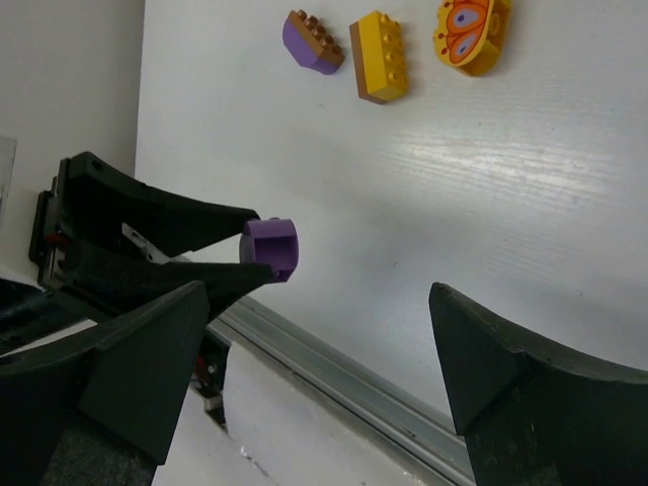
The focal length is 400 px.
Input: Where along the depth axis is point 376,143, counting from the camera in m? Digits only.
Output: 0.363
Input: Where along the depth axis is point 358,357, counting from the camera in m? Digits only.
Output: 0.392
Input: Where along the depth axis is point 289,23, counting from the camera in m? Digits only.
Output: 0.383
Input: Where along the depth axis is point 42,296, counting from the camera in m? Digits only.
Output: 0.219
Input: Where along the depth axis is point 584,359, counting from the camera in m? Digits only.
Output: 0.079
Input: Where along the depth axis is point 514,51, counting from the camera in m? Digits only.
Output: 0.280
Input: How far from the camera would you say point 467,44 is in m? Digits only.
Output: 0.271
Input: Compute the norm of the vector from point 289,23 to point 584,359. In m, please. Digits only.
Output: 0.394
